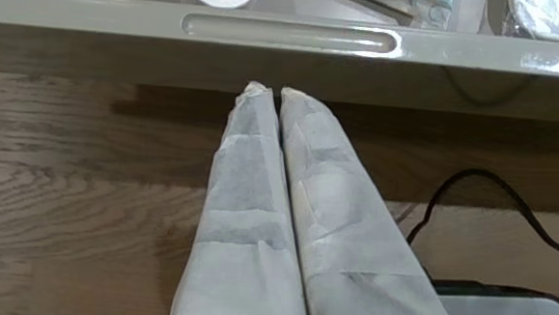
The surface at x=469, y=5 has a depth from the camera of 609 mm.
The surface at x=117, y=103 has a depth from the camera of 927 mm.
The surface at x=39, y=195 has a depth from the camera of 903 mm.
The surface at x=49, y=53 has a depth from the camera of 433 mm.
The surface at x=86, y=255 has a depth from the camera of 914 mm.
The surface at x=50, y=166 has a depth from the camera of 907 mm.
